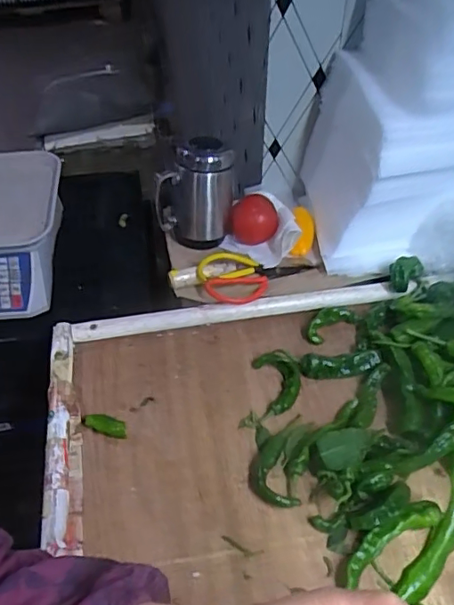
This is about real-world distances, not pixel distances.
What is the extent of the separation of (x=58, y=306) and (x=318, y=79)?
1.657 ft

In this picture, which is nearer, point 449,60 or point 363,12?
point 449,60

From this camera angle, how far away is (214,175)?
2.502 feet

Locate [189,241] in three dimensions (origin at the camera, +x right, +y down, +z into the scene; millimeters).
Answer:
(-59, -90, 828)

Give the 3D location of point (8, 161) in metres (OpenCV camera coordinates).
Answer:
(-0.346, -0.220, 0.859)

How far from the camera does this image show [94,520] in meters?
0.53

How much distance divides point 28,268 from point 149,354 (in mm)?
220

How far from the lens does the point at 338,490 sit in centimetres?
51.5

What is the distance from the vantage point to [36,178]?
2.773 feet

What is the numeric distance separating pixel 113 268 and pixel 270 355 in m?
0.35

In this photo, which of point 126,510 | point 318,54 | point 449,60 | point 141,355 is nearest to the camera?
point 126,510

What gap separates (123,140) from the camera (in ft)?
4.94

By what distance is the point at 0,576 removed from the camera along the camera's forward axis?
0.983ft

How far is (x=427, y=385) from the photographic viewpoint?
0.62 meters

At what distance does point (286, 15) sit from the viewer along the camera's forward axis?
745mm

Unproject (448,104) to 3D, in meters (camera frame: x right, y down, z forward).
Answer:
(0.248, -0.221, 0.643)

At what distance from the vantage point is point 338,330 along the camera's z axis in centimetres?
72.1

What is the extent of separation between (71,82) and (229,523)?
1.52m

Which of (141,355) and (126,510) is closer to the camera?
(126,510)

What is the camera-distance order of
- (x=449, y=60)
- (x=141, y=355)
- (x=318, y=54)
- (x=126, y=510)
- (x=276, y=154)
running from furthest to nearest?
(x=276, y=154) → (x=318, y=54) → (x=141, y=355) → (x=449, y=60) → (x=126, y=510)

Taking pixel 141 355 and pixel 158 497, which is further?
pixel 141 355

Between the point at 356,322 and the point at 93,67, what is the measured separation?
1.39m

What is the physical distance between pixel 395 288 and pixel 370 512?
1.085 ft
